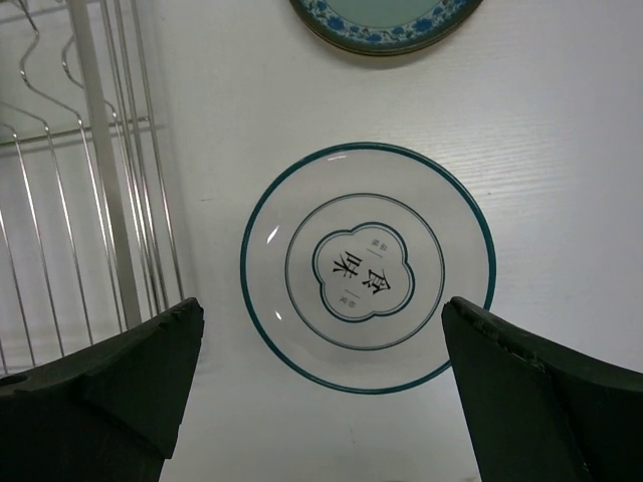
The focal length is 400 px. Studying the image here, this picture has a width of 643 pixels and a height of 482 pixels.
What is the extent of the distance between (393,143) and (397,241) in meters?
0.072

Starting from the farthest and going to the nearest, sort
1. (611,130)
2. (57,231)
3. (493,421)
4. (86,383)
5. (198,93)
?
(57,231), (198,93), (611,130), (493,421), (86,383)

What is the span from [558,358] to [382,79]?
0.246m

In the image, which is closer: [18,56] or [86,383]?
[86,383]

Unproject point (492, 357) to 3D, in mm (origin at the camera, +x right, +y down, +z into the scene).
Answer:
(45, 30, 104)

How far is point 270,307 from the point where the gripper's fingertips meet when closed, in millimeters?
157

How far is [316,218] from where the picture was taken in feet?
0.951

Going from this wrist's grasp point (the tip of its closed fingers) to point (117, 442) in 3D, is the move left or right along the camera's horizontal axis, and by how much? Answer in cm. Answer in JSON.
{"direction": "left", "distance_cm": 4.4}

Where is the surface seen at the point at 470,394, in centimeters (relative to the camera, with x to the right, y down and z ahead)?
(4.6, 4.6, 12.0)

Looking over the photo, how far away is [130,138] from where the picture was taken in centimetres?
31.7

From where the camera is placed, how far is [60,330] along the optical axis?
343 millimetres

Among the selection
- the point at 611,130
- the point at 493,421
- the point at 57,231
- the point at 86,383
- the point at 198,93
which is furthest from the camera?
the point at 57,231

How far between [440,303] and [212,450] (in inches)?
8.93

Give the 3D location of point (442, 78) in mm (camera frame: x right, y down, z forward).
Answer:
(85, -117, 277)

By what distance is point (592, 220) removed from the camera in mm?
269

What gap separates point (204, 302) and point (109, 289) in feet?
0.282

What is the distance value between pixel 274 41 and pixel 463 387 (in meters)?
0.271

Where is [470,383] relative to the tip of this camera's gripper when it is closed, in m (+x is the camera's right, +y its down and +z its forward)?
(0.048, 0.019, -0.029)

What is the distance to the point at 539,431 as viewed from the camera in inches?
3.20

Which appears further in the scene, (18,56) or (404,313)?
(18,56)

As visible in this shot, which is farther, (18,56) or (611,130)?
(18,56)

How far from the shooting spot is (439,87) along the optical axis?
0.911 ft

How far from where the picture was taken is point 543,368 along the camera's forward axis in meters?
0.080

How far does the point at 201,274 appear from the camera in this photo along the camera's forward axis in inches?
12.53

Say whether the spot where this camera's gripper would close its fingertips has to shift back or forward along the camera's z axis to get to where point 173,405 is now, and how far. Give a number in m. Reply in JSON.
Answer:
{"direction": "back", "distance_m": 0.031}

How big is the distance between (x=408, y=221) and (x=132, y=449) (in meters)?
0.225

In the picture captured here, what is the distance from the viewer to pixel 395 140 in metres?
0.285
